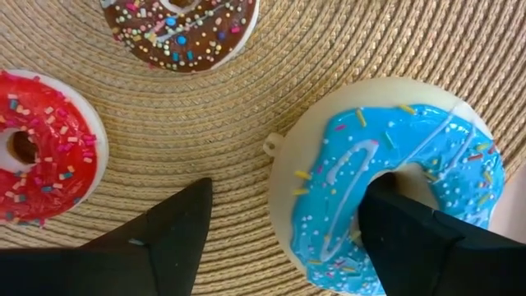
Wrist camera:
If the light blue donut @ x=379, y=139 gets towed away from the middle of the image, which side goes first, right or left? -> Right
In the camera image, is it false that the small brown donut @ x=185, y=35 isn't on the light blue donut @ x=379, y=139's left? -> Yes
